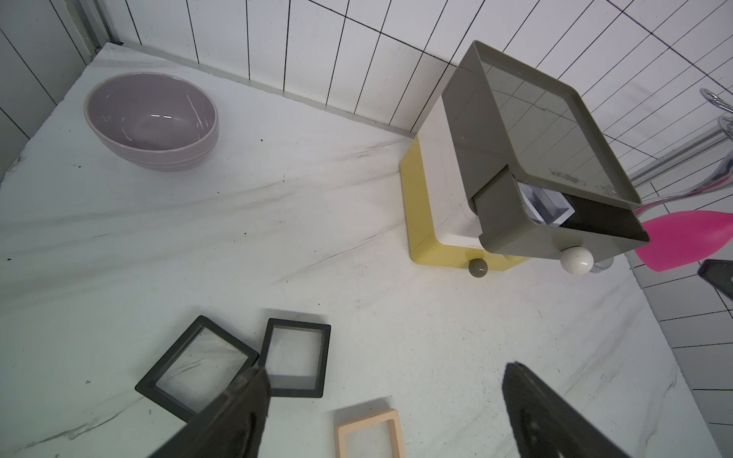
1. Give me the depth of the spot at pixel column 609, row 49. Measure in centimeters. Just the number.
44.4
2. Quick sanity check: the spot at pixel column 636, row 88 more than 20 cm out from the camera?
Yes
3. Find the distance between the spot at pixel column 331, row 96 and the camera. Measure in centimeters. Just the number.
49.6
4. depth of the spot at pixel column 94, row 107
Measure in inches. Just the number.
10.4
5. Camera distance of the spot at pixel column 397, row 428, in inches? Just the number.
11.2
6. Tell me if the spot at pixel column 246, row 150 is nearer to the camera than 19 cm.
No
